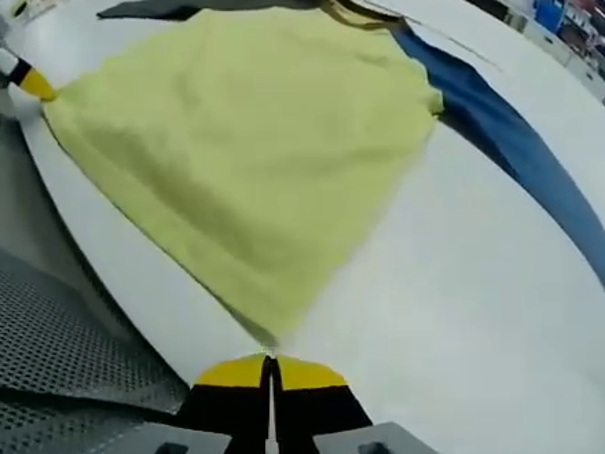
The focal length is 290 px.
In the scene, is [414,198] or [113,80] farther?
[113,80]

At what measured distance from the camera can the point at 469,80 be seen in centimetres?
27.4

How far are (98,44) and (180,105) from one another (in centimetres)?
28.7

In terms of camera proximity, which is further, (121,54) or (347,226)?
(121,54)

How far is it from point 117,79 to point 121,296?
0.240 meters

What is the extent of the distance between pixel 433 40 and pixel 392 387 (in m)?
0.462

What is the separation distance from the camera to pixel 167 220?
0.164 metres

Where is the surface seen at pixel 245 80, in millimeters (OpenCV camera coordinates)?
(-48, -131, 234)

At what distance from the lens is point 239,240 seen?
0.161 metres

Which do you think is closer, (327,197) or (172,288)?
(172,288)

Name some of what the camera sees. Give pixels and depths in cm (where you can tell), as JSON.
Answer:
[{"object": "dark grey sleeve", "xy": [209, 3], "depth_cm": 35.8}, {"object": "blue sleeve", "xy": [525, 160]}, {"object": "white table", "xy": [484, 352], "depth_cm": 14.0}, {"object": "yellow shirt", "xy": [250, 132], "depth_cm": 19.8}]

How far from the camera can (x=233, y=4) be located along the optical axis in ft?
1.153

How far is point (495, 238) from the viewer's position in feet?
0.593

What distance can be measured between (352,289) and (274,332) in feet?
0.157

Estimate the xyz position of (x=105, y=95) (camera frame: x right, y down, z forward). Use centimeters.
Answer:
(-19.4, -13.4, 22.1)

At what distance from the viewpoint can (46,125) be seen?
0.674ft

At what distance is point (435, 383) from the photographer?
0.131 metres

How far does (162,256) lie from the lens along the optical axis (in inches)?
6.07
